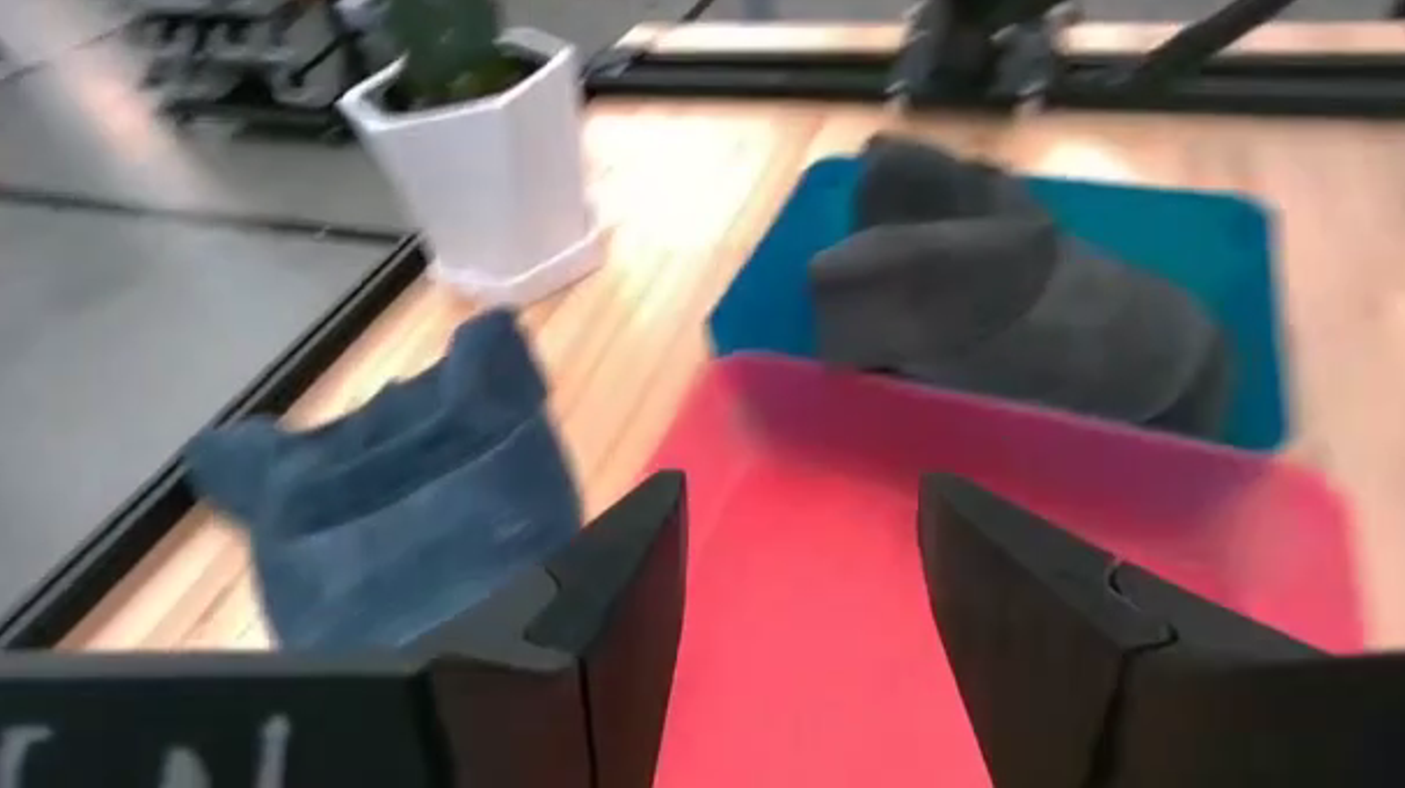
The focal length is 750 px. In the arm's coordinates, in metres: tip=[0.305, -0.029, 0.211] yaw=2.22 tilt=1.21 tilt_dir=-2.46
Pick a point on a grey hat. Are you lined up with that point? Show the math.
Grey hat: at (972, 302)
Where the gripper would land, going straight down: below the picture
Offset right in the picture: about 0.081 m
Offset up in the picture: about 0.196 m
Picture right, in the arm's axes = (cos(yaw), sin(yaw)) = (cos(2.22), sin(2.22)) = (-0.605, 0.797)
Picture up, in the arm's axes = (-sin(yaw), cos(yaw)) = (-0.797, -0.605)
Move = offset right * picture right + offset up * picture up = 0.081 * (-0.605, 0.797) + 0.196 * (-0.797, -0.605) = (-0.205, -0.054) m
New position = tip + move = (0.305, -0.029) + (-0.205, -0.054) = (0.100, -0.083) m
Distance to move = sqrt((-0.205)^2 + (-0.054)^2) = 0.212 m
Lined up (within 0.02 m)? 0.212 >= 0.02, so no
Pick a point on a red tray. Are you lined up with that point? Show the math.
Red tray: at (817, 705)
Where the gripper would land, going straight down: below the picture
Offset right in the picture: about 0.003 m
Offset up in the picture: about 0.074 m
Picture right, in the arm's axes = (cos(yaw), sin(yaw)) = (cos(2.22), sin(2.22)) = (-0.605, 0.797)
Picture up, in the arm's axes = (-sin(yaw), cos(yaw)) = (-0.797, -0.605)
Move = offset right * picture right + offset up * picture up = 0.003 * (-0.605, 0.797) + 0.074 * (-0.797, -0.605) = (-0.061, -0.042) m
New position = tip + move = (0.305, -0.029) + (-0.061, -0.042) = (0.244, -0.071) m
Distance to move = sqrt((-0.061)^2 + (-0.042)^2) = 0.074 m
Lined up (within 0.02 m)? 0.074 >= 0.02, so no
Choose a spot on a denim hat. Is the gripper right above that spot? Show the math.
Denim hat: at (399, 501)
Where the gripper would land, going straight down: below the picture
Offset right in the picture: about -0.189 m
Offset up in the picture: about 0.164 m
Picture right, in the arm's axes = (cos(yaw), sin(yaw)) = (cos(2.22), sin(2.22)) = (-0.605, 0.797)
Picture up, in the arm's axes = (-sin(yaw), cos(yaw)) = (-0.797, -0.605)
Move = offset right * picture right + offset up * picture up = -0.189 * (-0.605, 0.797) + 0.164 * (-0.797, -0.605) = (-0.016, -0.250) m
New position = tip + move = (0.305, -0.029) + (-0.016, -0.250) = (0.289, -0.279) m
Distance to move = sqrt((-0.016)^2 + (-0.250)^2) = 0.251 m
Lined up (within 0.02 m)? 0.251 >= 0.02, so no
